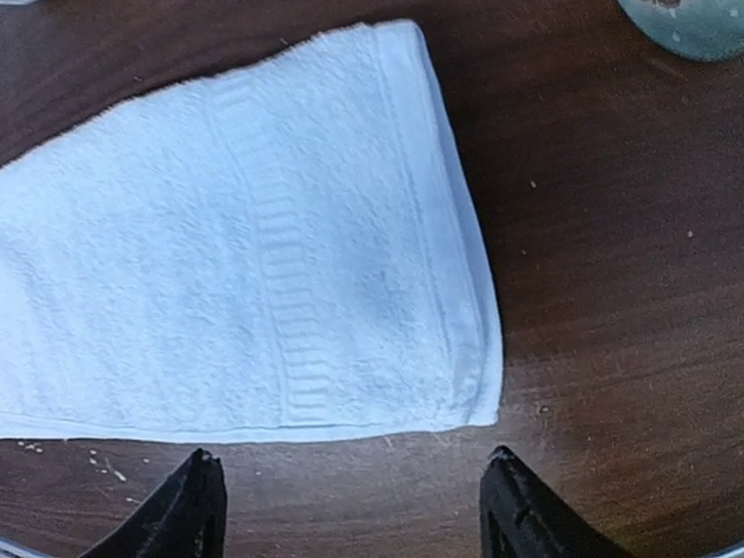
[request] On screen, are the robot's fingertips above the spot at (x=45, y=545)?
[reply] Yes.
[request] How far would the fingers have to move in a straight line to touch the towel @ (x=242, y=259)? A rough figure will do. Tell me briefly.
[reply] Roughly 0.11 m.
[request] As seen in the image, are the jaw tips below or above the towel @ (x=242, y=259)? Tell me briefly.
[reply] In the image, the jaw tips are below the towel @ (x=242, y=259).
